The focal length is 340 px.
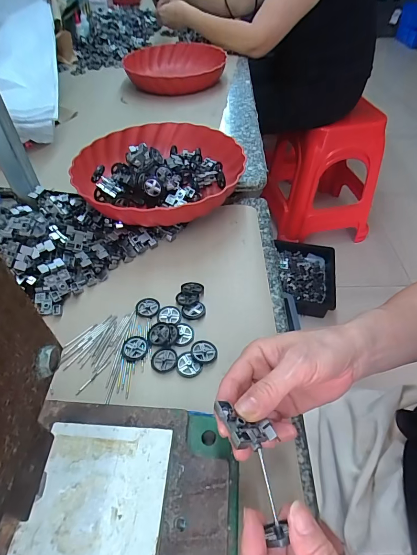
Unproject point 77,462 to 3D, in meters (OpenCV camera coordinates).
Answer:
(-0.095, 0.134, 0.244)

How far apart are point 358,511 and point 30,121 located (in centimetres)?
71.2

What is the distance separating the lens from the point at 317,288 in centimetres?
124.5

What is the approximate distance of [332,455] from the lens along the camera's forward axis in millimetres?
426

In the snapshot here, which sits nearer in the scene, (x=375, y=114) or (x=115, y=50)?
(x=115, y=50)

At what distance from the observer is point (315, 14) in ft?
2.818

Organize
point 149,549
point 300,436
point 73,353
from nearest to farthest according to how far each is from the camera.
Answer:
point 149,549 → point 300,436 → point 73,353

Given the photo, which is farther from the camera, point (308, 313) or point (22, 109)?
point (308, 313)

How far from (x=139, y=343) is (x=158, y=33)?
1098mm

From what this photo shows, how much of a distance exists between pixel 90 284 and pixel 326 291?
101.4cm

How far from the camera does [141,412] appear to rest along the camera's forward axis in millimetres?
278

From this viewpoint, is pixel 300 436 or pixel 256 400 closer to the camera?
pixel 256 400

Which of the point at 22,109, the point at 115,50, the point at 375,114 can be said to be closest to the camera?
the point at 22,109

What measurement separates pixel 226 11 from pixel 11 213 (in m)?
0.962

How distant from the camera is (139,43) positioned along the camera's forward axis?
0.939m

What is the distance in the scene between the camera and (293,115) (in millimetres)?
1147

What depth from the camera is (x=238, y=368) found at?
0.859 ft

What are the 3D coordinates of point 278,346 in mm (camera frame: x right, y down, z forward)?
(55, 55, 267)

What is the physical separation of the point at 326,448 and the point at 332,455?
0.011m

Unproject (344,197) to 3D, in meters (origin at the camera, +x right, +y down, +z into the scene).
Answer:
(0.658, -0.390, 1.630)

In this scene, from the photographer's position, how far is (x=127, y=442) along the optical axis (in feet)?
0.827

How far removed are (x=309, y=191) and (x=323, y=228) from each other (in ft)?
0.603

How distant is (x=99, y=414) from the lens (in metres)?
0.278
